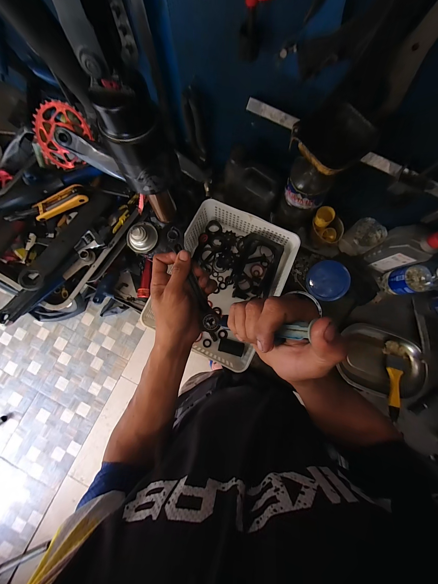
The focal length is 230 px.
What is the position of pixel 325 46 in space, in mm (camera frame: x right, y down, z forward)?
(131, -301, 277)

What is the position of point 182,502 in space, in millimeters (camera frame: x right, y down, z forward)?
(-35, 198, 212)

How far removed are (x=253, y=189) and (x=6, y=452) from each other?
1.982 meters

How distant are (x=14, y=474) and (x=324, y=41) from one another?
2.194m

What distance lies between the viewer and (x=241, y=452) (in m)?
0.270

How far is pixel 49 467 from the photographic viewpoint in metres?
1.325

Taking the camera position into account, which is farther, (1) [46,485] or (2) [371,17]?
(1) [46,485]

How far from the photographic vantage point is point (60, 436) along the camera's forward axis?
4.483ft

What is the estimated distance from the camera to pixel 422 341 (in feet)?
1.814

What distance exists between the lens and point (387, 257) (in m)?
0.517

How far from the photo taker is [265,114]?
0.378m

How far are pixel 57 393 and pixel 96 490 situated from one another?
146.3 cm

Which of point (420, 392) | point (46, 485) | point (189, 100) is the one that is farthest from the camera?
point (46, 485)

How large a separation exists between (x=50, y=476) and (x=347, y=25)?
2.057 meters

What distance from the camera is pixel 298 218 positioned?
0.497m

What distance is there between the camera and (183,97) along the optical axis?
1.392ft

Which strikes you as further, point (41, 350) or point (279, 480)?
point (41, 350)

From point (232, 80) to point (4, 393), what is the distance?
1.995 m

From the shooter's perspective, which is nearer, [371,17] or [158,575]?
[158,575]

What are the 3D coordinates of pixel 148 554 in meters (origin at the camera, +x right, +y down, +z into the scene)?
(-0.056, 0.211, 0.181)

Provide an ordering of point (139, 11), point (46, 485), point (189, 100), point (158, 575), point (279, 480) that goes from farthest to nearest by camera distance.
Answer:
point (46, 485), point (189, 100), point (139, 11), point (279, 480), point (158, 575)

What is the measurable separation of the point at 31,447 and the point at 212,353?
1.607 meters

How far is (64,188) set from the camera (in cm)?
51.4
